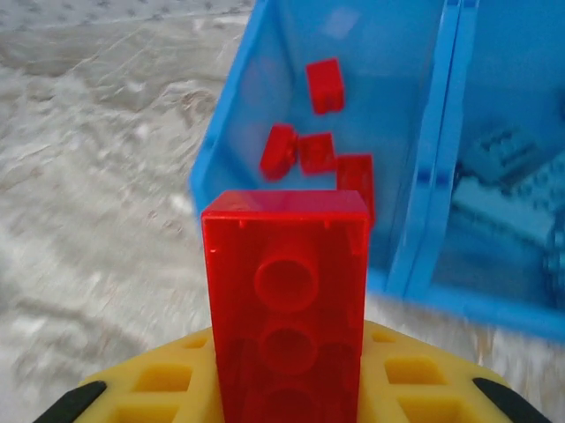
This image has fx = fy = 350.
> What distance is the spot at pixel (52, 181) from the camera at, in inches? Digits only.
15.7
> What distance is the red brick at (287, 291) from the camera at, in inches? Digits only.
2.4
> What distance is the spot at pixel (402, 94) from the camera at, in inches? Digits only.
13.4
